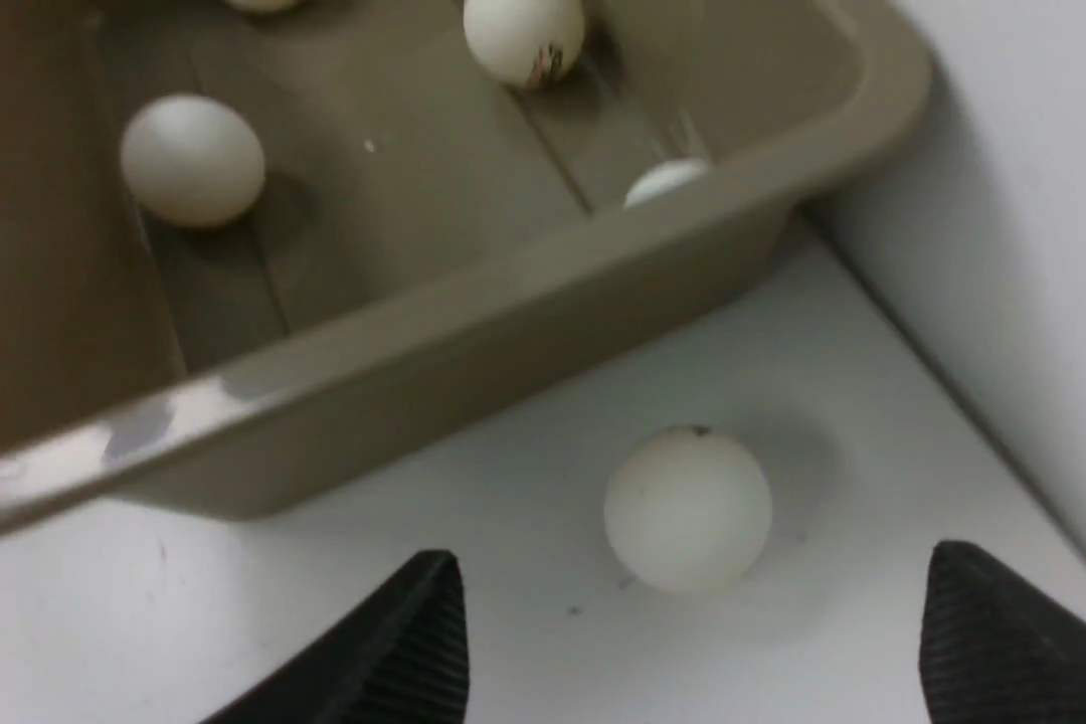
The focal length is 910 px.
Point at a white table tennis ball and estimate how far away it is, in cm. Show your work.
Location: (690, 501)
Edge pixels: (631, 571), (749, 453)
Span in the image = √((749 - 631)² + (571 - 453)²) = 167 px
True span ≈ 3.8 cm
Distance = focal length × true span / span in the image = 910 × 3.8 / 167 = 20.7 cm
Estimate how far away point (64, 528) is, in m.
0.245
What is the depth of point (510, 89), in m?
0.322
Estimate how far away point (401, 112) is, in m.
0.319
